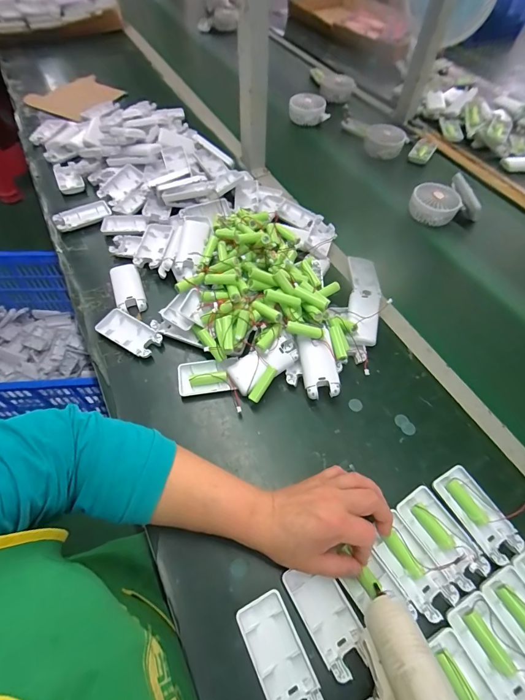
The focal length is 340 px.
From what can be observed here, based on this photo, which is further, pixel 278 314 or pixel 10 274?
pixel 10 274

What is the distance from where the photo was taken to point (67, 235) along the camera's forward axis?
62.6 cm

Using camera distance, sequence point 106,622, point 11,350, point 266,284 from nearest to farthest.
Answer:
point 106,622
point 266,284
point 11,350

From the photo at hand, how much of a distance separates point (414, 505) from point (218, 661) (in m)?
0.248

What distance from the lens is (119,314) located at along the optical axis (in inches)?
20.43

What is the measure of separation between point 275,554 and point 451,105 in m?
1.079

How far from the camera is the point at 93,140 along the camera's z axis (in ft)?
2.480

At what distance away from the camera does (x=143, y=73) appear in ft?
3.445

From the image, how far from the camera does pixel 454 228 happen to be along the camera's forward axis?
68.4 centimetres

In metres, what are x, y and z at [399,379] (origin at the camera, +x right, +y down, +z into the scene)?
(0.191, 0.041, 0.479)

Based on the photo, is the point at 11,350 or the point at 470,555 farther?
the point at 11,350

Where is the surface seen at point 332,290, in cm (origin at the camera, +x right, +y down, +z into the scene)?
(10.3, -8.9, 51.0)

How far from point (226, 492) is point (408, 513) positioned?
0.673ft

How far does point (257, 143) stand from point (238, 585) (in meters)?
0.748

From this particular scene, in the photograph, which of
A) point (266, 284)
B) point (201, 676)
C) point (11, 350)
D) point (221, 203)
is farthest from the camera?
point (11, 350)

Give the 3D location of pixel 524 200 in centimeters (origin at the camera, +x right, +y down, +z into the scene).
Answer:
(54.5, -31.1, 71.6)

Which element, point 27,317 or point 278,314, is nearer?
point 278,314

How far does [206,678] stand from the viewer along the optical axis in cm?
31.0

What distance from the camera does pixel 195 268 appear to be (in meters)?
0.541

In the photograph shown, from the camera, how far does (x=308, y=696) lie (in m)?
0.301

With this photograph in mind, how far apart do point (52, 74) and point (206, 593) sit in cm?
158.5

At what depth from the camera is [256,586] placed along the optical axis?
0.352m

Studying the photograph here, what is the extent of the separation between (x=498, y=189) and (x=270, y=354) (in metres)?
0.660
